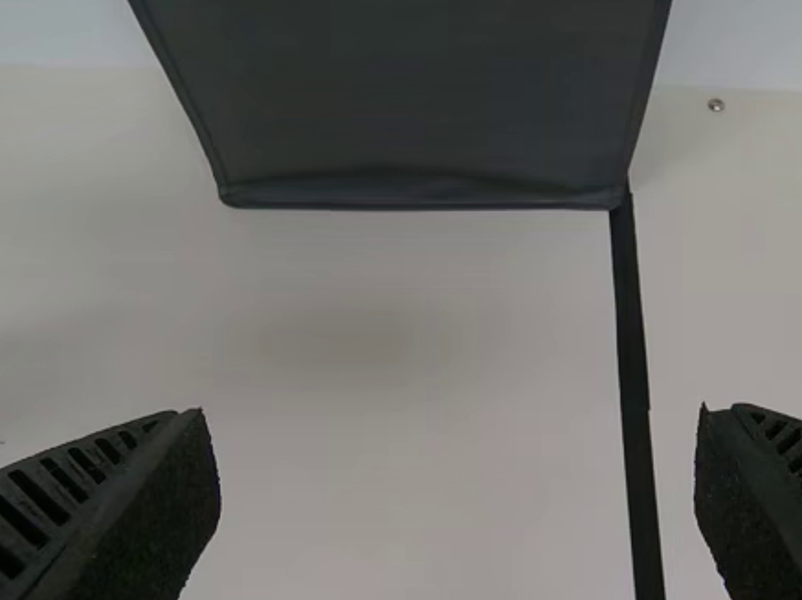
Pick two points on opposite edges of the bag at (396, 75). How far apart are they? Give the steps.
Actual size: about 29.0 cm
Edge pixels: (167, 75), (652, 75)
Size in the image = 652 - 167 = 485 px
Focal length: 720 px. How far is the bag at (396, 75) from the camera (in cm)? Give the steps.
Depth = focal length * actual size / size in the image = 720 * 29.0 / 485 = 43.1 cm
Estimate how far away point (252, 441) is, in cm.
45.1
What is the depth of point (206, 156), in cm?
49.2
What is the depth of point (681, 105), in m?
0.589
